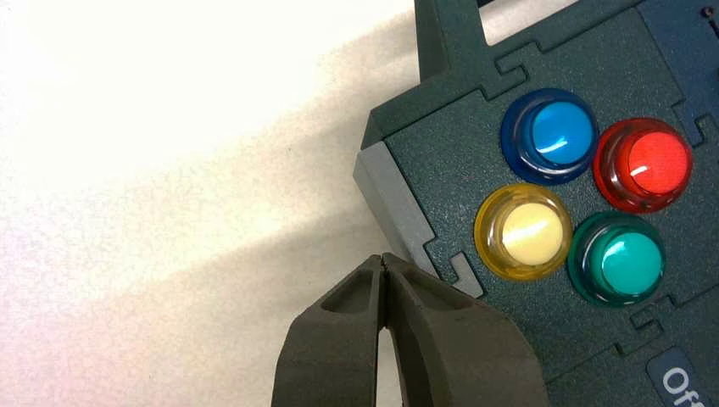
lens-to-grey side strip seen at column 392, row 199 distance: 125 millimeters.
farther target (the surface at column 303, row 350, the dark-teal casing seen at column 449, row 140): The dark-teal casing seen at column 449, row 140.
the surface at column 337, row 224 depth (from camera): 212 millimeters.
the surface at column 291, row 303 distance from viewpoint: 210 millimeters.
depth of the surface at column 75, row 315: 204 millimeters.
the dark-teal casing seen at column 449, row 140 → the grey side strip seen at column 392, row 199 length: 28 millimeters.
